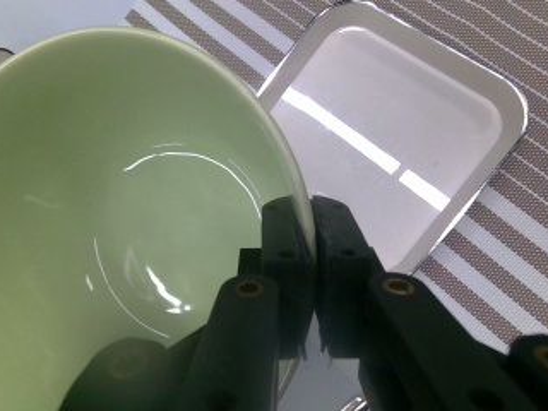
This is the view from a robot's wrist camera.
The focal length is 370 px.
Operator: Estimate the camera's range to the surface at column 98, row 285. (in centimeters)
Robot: Approximately 15.8 cm.
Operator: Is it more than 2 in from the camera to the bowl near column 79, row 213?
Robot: Yes.
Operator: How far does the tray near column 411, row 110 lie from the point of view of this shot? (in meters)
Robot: Approximately 0.248 m.
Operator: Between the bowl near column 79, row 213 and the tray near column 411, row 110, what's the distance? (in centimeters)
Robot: Approximately 20.8 cm.
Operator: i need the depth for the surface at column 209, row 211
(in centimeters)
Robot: Approximately 15.6 cm.
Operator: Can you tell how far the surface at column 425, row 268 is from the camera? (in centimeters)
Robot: Approximately 23.8 cm.
